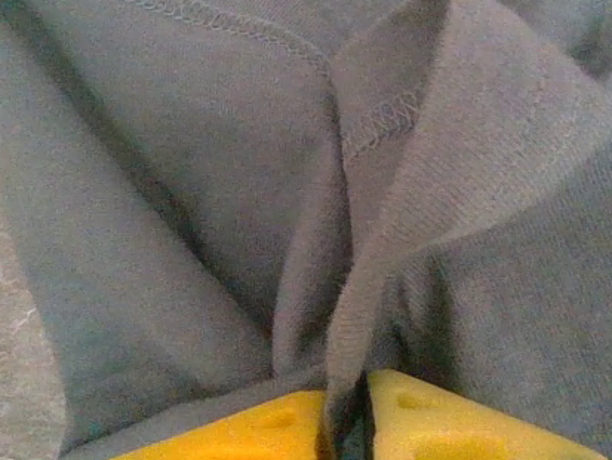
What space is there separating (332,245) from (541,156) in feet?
0.16

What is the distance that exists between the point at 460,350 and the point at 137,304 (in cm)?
7.3

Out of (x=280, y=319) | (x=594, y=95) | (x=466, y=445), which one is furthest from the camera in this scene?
(x=280, y=319)

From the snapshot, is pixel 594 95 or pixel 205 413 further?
pixel 205 413

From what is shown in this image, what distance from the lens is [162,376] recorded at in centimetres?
14.4

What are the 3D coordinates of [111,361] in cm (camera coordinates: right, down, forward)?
(-4.7, 3.2, 14.6)

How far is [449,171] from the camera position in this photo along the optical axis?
0.10 metres

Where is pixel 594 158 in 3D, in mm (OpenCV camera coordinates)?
(57, -14, 111)

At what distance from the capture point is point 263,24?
0.14 metres

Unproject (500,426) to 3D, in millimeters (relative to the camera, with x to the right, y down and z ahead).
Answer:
(24, 25, 74)

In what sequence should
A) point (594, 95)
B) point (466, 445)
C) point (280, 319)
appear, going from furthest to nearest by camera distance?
1. point (280, 319)
2. point (594, 95)
3. point (466, 445)

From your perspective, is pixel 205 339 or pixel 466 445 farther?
pixel 205 339

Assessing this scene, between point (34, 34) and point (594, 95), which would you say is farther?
point (34, 34)

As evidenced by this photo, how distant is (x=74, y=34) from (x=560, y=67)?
4.23 inches

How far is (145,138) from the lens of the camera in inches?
5.64

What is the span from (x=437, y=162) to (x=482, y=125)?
1.1cm

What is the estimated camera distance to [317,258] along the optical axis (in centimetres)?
13.3

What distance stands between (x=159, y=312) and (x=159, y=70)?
0.184 feet

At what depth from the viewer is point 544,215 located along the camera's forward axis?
11.6 cm

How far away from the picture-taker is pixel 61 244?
0.453ft

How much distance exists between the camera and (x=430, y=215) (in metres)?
0.10

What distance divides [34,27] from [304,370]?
0.10 m

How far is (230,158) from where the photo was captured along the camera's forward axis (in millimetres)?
143
